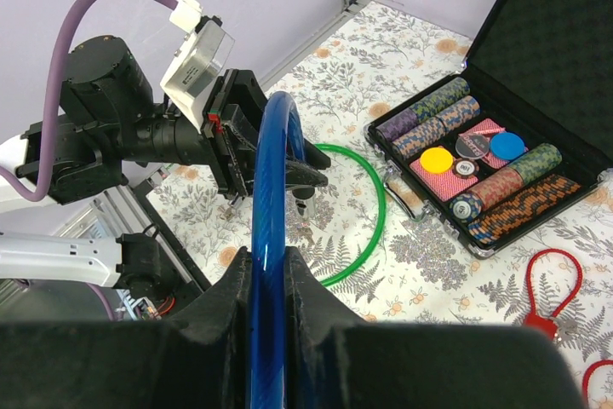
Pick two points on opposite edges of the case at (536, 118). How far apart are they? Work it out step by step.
Physical span ~ 29.9 cm
Endpoints: (470, 49), (599, 183)
Span in the image = sqrt((599 - 470)**2 + (183 - 49)**2) = 186 px
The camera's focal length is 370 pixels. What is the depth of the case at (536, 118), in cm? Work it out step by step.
Depth = focal length * physical span / span in the image = 370 * 29.9 / 186 = 59.5 cm
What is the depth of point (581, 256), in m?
0.506
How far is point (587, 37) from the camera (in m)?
0.499
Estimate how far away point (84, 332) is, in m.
0.034
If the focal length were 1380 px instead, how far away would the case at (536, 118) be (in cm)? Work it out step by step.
Depth = focal length * physical span / span in the image = 1380 * 29.9 / 186 = 221.8 cm
